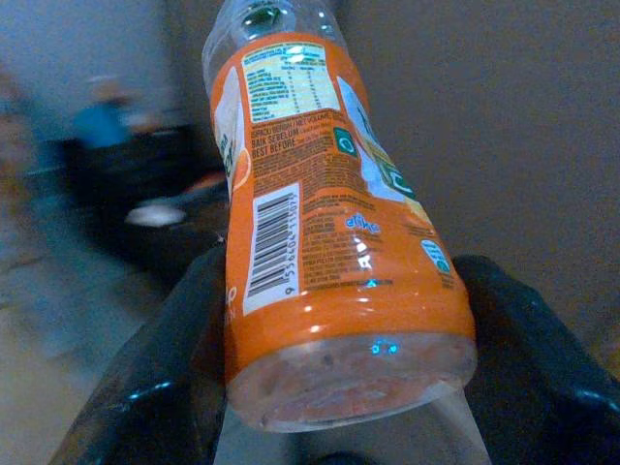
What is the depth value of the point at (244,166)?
About 0.091 metres.

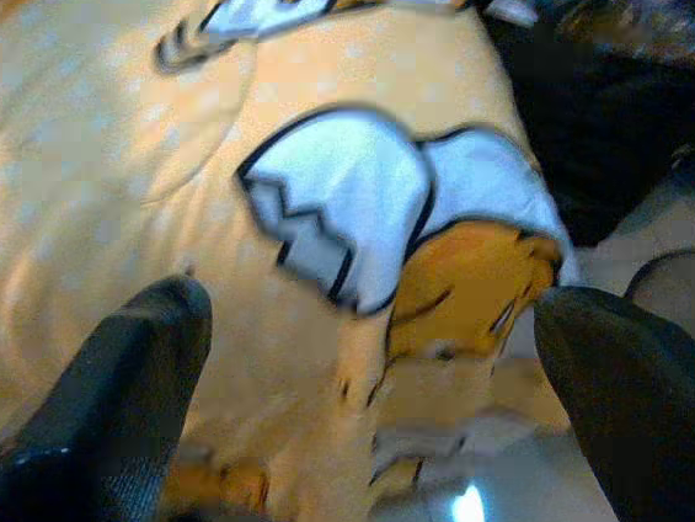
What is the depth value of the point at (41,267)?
About 0.213 metres.

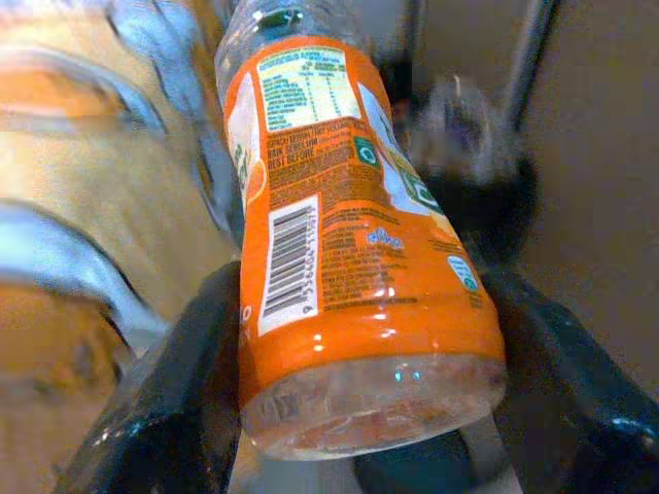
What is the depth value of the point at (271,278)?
About 0.075 metres.

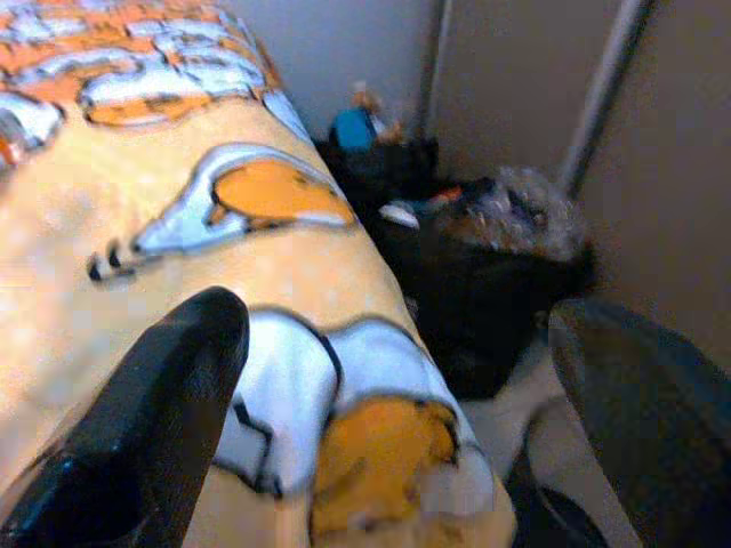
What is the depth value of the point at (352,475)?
About 0.271 metres.

